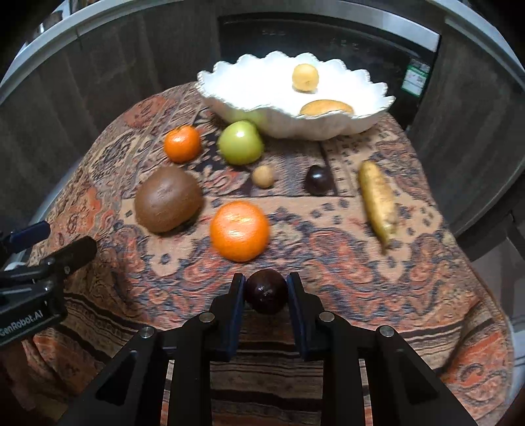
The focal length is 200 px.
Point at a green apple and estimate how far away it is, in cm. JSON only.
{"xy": [240, 142], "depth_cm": 18.7}
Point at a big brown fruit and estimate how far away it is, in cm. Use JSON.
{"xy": [168, 199], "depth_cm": 14.6}
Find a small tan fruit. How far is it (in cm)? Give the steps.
Position in the image: (263, 176)
Endpoints: (252, 179), (274, 175)
Size in pixels = √((274 − 252)² + (179 − 175)²) = 22 px
True size ≈ 2.2 cm
Depth = focal length × true size / size in pixels = 200 × 2.2 / 22 = 20.0 cm
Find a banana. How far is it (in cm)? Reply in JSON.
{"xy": [377, 203], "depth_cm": 15.9}
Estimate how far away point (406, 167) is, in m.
0.213
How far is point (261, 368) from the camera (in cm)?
11.2
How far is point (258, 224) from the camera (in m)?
0.142
